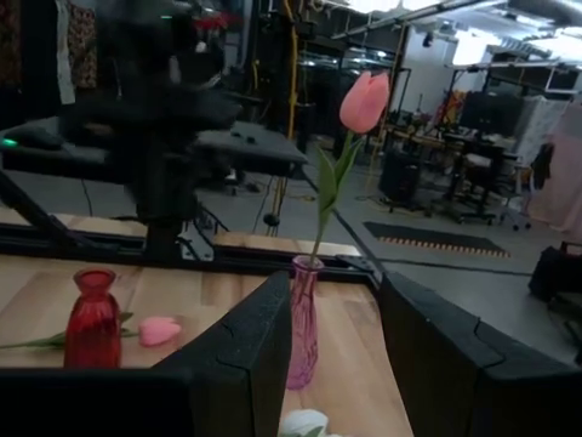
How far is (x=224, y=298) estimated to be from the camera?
588mm

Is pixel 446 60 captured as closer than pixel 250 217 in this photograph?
No

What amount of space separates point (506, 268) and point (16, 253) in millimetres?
3437

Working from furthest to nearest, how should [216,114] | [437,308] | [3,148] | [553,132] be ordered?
[553,132]
[3,148]
[216,114]
[437,308]

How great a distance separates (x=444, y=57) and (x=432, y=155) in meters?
1.259

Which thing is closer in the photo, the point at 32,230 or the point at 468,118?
the point at 32,230

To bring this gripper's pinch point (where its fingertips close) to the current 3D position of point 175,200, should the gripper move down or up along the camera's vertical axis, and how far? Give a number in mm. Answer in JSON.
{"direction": "up", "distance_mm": 38}

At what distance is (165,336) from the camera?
0.474 metres

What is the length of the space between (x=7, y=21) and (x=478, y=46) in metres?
4.947

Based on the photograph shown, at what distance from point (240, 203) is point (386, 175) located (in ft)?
6.559

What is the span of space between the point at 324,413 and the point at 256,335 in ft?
1.282

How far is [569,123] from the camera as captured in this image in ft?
13.553

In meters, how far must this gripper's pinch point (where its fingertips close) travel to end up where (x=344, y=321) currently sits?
0.501

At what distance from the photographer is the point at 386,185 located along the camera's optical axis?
4634 millimetres

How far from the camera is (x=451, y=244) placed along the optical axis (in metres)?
3.535

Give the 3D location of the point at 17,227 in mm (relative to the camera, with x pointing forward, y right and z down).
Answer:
(627, -431, 14)

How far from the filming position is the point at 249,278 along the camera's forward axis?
656 mm

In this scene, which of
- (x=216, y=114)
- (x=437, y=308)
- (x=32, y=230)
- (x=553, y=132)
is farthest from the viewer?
(x=553, y=132)

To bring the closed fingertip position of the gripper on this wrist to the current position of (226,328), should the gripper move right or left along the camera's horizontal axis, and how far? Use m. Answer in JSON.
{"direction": "left", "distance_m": 0.025}

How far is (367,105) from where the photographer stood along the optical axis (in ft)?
1.008

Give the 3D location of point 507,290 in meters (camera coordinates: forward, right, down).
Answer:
(2.792, 1.570, 0.523)

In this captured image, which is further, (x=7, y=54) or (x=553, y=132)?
(x=553, y=132)

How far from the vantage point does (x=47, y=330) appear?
45.3 centimetres

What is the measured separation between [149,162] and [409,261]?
283.9 centimetres

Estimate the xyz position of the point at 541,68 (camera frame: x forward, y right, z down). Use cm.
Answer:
(460.2, 300.4, -179.7)

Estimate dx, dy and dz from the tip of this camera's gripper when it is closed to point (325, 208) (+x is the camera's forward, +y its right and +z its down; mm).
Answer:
(250, 18, -28)

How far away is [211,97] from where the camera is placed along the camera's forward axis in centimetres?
40.5
